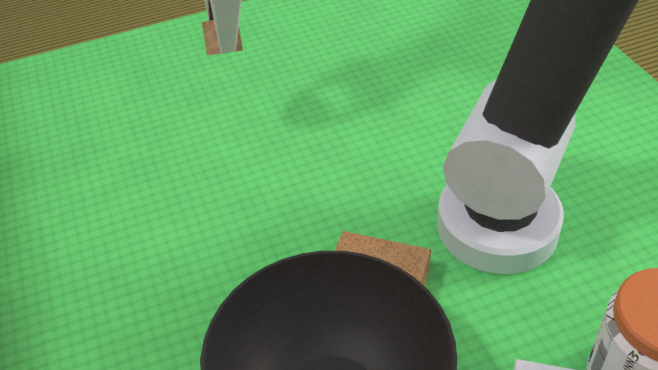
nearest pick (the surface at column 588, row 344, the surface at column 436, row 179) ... surface at column 588, row 344
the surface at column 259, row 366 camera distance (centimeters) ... 62.6
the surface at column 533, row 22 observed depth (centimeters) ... 54.0
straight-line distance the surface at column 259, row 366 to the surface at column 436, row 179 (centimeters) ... 28.5
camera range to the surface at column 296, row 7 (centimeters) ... 103.8
